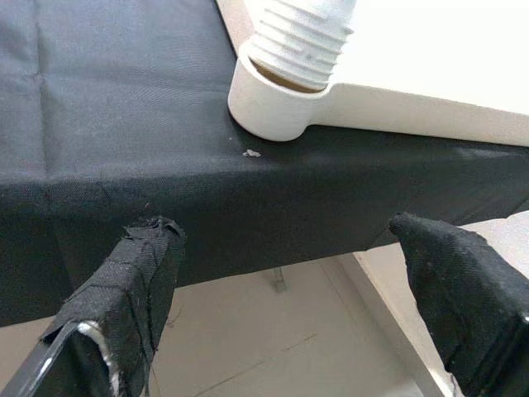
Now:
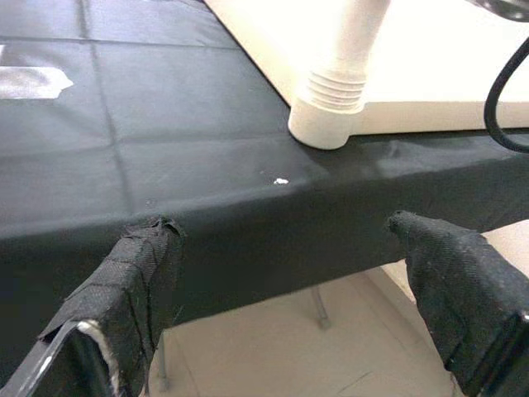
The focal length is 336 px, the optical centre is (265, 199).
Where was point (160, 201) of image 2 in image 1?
[96, 160]
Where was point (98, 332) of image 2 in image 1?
on the gripper
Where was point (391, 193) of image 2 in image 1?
[378, 179]
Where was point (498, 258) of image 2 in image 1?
on the gripper
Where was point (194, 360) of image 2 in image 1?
hidden
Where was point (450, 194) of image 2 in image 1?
[437, 186]
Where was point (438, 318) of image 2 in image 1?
on the gripper
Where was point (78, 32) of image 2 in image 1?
out of view
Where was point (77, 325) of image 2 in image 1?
on the gripper
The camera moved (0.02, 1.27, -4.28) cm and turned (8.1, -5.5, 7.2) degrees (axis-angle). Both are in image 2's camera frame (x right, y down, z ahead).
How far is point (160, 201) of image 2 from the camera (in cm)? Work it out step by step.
In image 1: (96, 160)
Lens distortion: small
Corrected for the turn = (96, 160) rotated by (-8.1, 5.5, -7.2) degrees = (134, 227)
Parallax in x = 134 - 160 = -26 px
Pixels from centre = 134 - 265 = -131 px
Depth = (focal length * move right - pixels from centre * move ahead) / parallax = (336 * 0.02 - (-131) * (-4.28)) / (-26) = (6.72 - 560.68) / (-26) = -553.96 / (-26) = 21.3 cm
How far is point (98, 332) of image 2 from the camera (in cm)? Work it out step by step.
In image 1: it moves with the camera, so can't triangulate
Depth ≈ 6.0 cm
